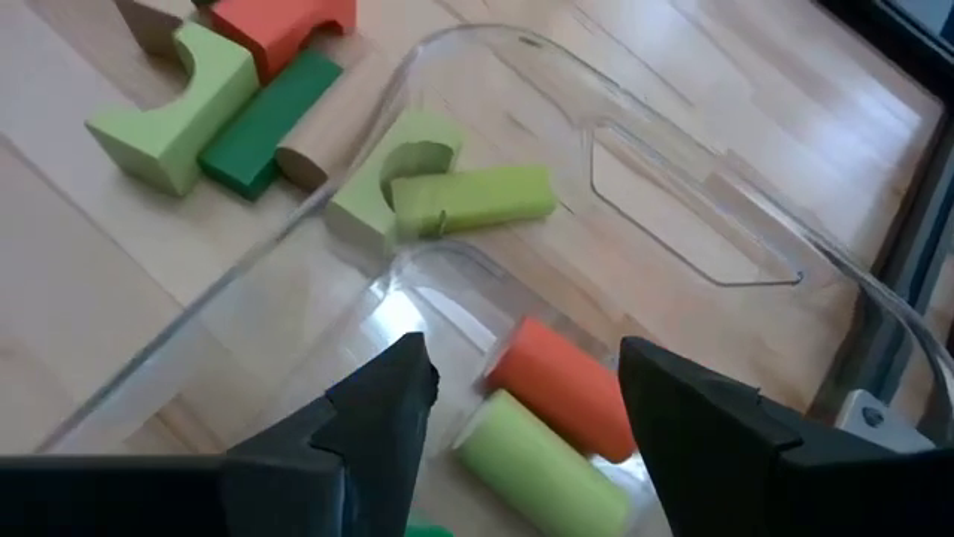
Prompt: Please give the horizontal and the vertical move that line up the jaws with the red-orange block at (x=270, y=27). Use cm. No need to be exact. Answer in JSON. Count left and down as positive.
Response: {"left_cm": 10, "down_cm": -8}

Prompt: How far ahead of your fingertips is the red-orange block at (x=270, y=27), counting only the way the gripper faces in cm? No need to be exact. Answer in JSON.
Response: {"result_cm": 13}

